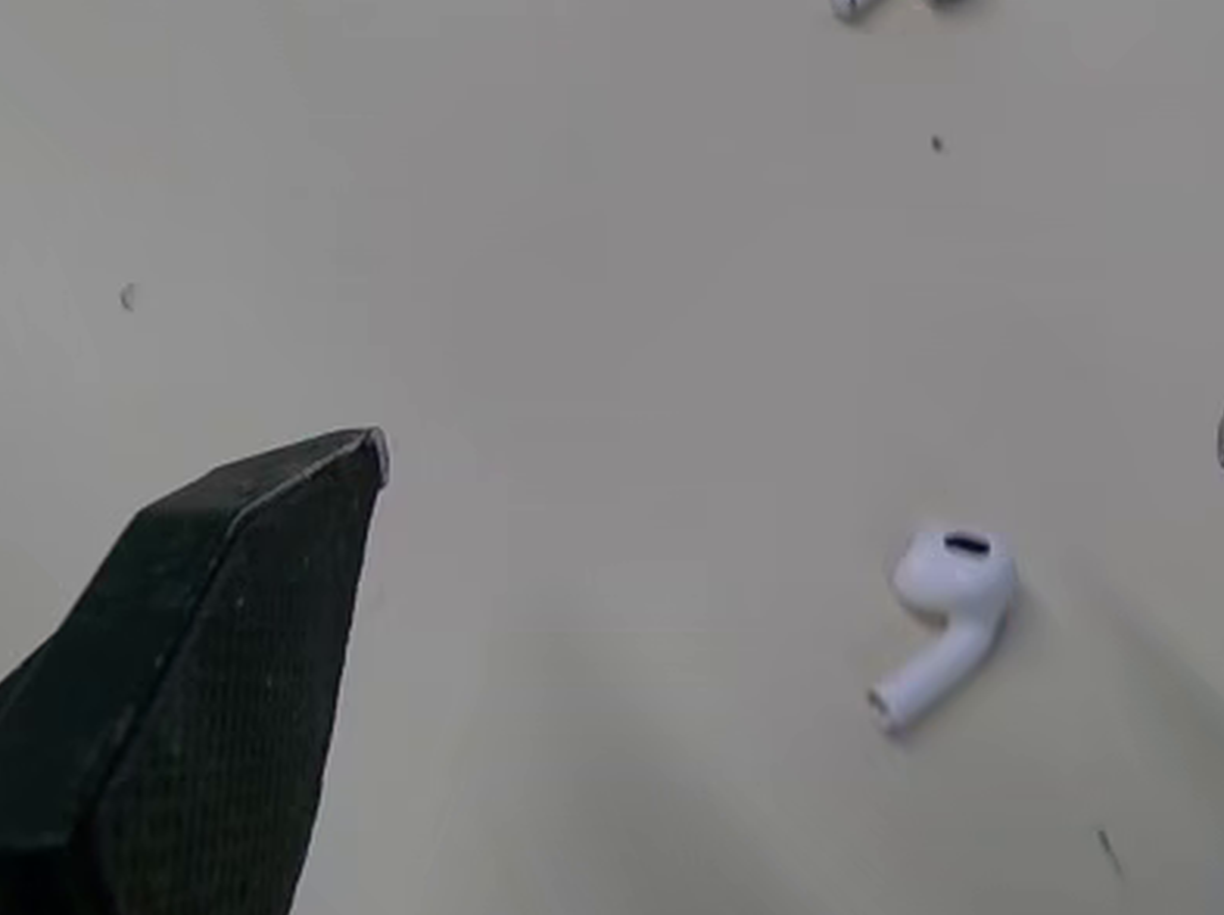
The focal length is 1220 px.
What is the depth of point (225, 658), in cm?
7.0
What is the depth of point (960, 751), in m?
0.16
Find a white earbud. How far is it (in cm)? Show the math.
Position in the image: (960, 574)
Opposite edges: (929, 708), (966, 532)
Size in pixels = √((966 - 929)² + (708 - 532)²) = 180 px
True size ≈ 2.5 cm
Depth = focal length × true size / size in pixels = 1220 × 2.5 / 180 = 16.9 cm
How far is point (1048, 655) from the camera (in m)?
0.17
